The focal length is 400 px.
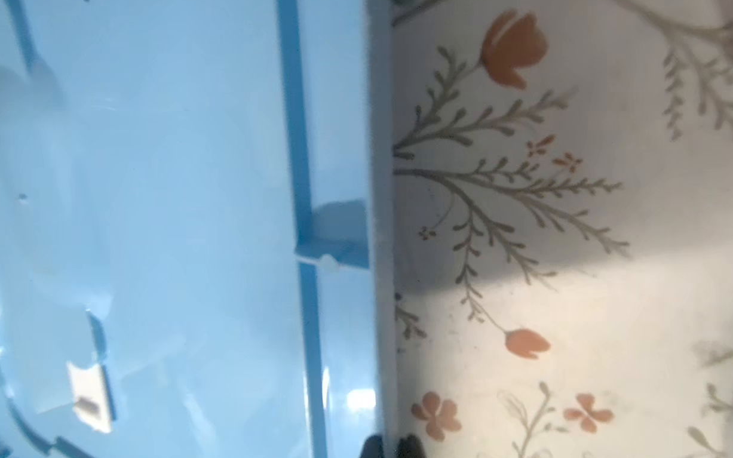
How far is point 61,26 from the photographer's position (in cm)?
11.8

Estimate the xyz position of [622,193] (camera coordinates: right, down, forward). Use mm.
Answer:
(62, -8, 92)

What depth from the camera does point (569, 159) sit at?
3.74 inches

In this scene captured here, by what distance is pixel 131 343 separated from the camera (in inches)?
5.78

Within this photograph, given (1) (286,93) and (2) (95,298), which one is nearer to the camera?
(1) (286,93)

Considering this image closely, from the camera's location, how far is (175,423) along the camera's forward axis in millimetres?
150

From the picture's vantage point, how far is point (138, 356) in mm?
147

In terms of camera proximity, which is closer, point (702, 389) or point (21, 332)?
point (702, 389)

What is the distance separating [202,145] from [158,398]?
0.307 feet

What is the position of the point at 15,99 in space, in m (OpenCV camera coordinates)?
(-0.111, -0.039, 0.136)

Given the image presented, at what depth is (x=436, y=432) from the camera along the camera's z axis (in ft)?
0.433

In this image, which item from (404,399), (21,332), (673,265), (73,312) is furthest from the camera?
(21,332)

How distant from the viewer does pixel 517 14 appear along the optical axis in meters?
0.091

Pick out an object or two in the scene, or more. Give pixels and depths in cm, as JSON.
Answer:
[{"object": "blue lid", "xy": [122, 193], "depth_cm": 12.6}]

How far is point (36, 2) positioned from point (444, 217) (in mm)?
128

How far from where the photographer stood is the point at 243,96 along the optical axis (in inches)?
3.96

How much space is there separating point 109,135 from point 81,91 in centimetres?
1.4
